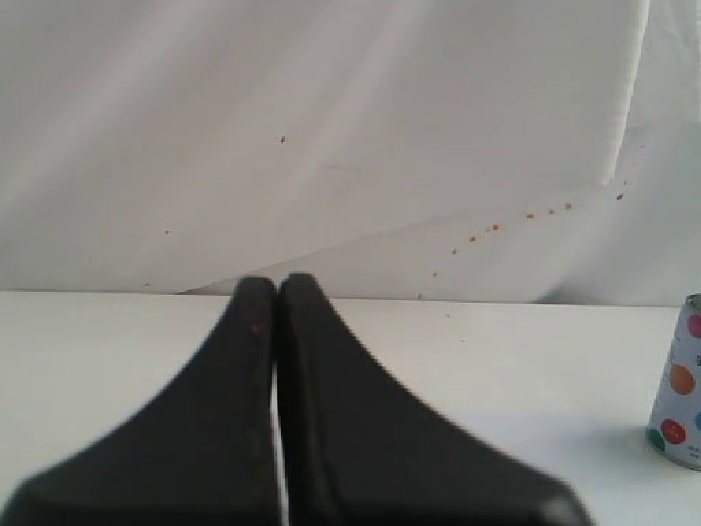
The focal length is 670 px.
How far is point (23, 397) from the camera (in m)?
0.577
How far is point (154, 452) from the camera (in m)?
0.063
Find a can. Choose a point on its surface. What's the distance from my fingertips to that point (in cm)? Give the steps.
Where the fingertips would meet: pixel (280, 350), depth ≈ 12.0 cm
Can: pixel (679, 426), depth ≈ 55.1 cm
Forward = object depth − fingertip depth = 55.1 − 12.0 = 43.1 cm
Right of the fingertips ≈ 32.9 cm
Down from the fingertips ≈ 17.5 cm
Straight-line distance = √(forward² + right² + down²) = √(43.1² + 32.9² + 17.5²) = 57.0 cm
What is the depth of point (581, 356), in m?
0.733
